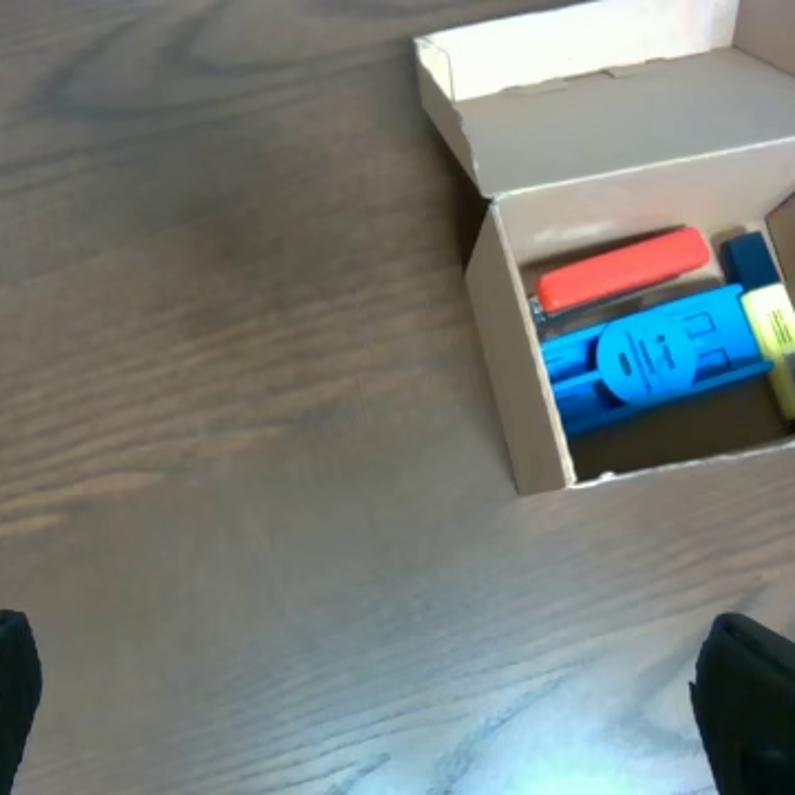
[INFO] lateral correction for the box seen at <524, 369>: Right.
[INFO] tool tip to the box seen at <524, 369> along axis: 23.6 cm.
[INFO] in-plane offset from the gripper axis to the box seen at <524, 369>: 7.7 cm to the right, then 6.3 cm down.
